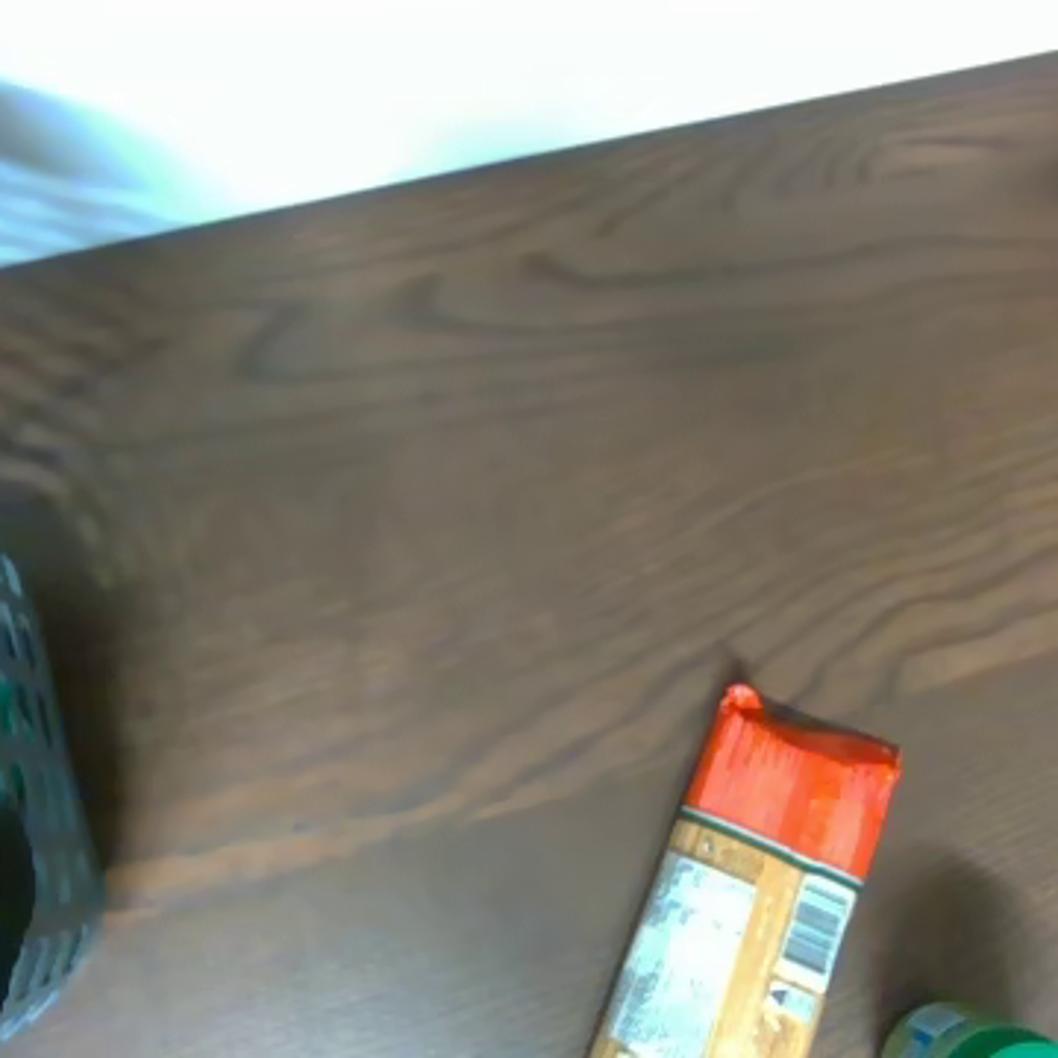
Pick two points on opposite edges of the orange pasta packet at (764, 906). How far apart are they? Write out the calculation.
Actual size ~ 8.4 cm
Opposite edges: (659, 867), (840, 935)
Size in the image = sqrt((840 - 659)**2 + (935 - 867)**2) = 193 px
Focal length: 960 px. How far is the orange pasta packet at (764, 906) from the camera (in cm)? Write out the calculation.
Depth = focal length * actual size / size in the image = 960 * 8.4 / 193 = 41.8 cm
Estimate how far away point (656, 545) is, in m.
0.49
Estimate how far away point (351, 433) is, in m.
0.50
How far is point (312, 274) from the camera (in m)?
0.53
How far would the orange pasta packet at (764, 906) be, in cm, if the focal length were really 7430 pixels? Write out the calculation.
Depth = focal length * actual size / size in the image = 7430 * 8.4 / 193 = 323.4 cm
